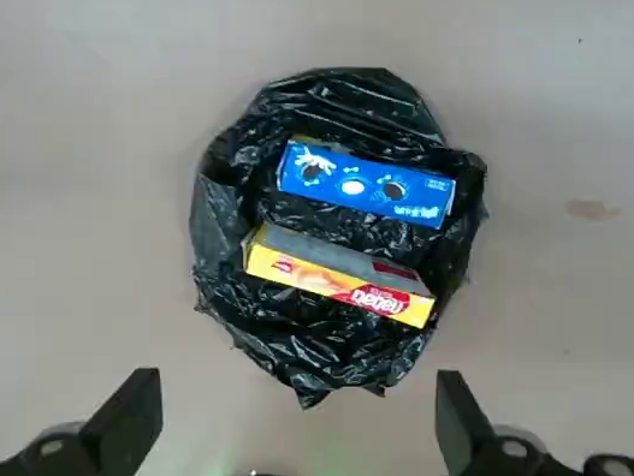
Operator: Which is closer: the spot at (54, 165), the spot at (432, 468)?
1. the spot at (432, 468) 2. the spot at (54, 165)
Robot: 2
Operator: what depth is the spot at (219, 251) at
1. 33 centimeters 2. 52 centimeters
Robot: 2
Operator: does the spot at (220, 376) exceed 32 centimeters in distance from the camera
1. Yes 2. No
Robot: 1
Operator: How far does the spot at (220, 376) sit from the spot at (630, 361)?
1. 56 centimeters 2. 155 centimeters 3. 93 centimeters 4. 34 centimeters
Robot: 1
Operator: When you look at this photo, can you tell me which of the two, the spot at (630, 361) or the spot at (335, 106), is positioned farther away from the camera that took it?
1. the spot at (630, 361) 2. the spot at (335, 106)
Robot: 1
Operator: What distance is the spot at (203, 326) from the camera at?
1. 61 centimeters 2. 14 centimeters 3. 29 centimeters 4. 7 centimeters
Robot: 1
